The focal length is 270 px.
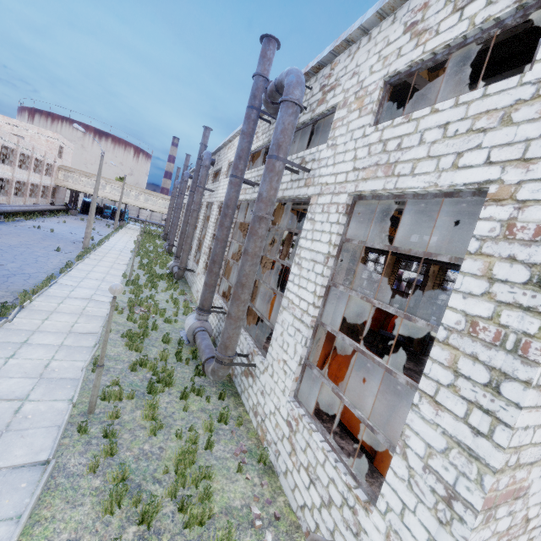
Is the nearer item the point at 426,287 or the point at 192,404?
the point at 192,404

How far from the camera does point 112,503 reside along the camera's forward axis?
16.1 feet

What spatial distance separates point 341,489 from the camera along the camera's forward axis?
4.80 m

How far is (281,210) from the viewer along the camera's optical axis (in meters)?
11.2

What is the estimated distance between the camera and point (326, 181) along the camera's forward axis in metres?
7.10

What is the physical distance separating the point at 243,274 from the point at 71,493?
18.9ft

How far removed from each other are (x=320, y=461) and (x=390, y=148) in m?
6.34

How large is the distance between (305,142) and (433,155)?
472 inches

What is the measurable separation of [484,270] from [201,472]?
652 cm

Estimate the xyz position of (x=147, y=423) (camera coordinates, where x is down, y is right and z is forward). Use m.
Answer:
(4.00, -3.23, 7.10)

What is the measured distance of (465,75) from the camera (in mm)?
7453

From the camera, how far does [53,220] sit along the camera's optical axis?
3691 centimetres

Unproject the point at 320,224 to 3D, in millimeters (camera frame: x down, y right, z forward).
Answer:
(-1186, 1295, 6965)

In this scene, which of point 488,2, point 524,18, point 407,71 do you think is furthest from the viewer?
point 407,71

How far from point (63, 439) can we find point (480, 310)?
8375mm

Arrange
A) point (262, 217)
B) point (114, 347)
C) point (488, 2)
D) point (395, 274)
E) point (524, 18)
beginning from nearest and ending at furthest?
point (524, 18), point (488, 2), point (262, 217), point (114, 347), point (395, 274)

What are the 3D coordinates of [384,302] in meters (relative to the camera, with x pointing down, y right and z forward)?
(3.16, 11.34, 26.97)

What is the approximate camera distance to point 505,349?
313 centimetres

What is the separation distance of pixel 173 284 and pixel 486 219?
19346mm

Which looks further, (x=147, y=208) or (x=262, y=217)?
(x=147, y=208)

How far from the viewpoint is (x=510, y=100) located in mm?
3580

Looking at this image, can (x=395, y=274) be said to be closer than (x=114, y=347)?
No

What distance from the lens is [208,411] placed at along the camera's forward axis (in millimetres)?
8156
